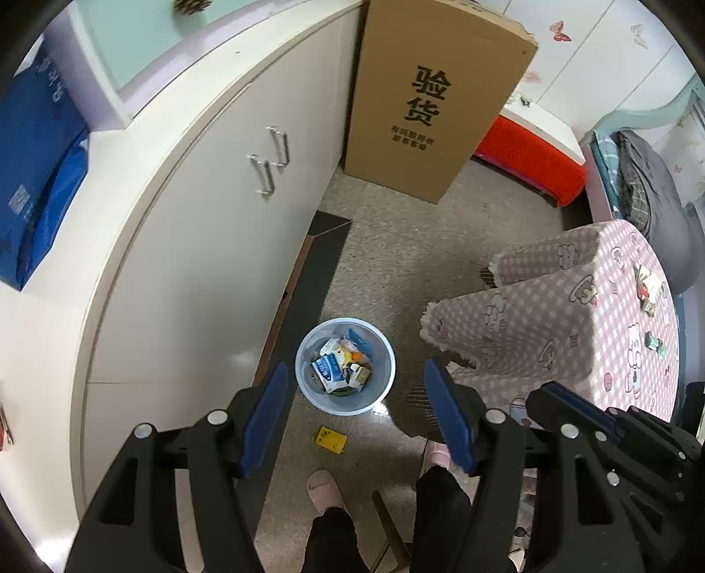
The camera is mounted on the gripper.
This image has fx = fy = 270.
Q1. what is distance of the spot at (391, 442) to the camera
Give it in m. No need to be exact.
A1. roughly 0.85 meters

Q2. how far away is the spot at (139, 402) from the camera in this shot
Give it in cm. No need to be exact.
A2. roughly 23 centimeters

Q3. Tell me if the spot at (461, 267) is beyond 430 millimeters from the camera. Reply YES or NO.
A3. YES

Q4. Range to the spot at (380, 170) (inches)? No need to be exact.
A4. roughly 40 inches

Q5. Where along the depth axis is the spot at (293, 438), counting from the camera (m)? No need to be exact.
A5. roughly 0.82 meters

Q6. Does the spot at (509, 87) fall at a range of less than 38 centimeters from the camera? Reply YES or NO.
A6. NO

